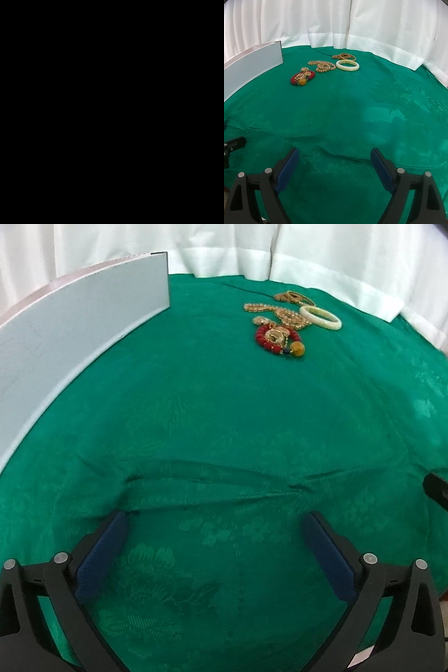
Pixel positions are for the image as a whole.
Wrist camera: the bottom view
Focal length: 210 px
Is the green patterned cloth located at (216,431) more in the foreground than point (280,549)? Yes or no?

no

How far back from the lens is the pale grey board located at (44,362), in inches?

5.0 inches

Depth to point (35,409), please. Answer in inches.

5.4 inches

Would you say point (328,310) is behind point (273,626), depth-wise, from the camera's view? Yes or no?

yes

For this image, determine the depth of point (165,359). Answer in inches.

7.5 inches

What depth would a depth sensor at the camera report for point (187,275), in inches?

16.3 inches

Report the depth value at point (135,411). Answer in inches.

5.9 inches

